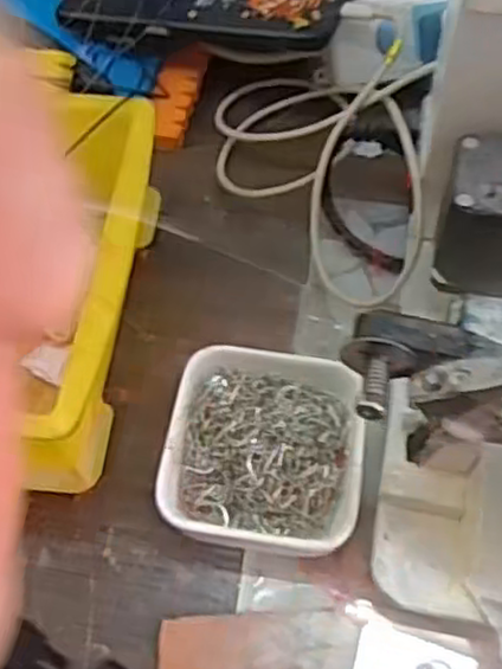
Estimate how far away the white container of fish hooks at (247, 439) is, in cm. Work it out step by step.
Edge pixels: (161, 450), (365, 450)
Real size ≈ 8.9 cm
Apparent size = 365 - 161 = 204 px
Focal length ≈ 810 px
Distance = focal length × real size / apparent size = 810 × 8.9 / 204 = 35.3 cm
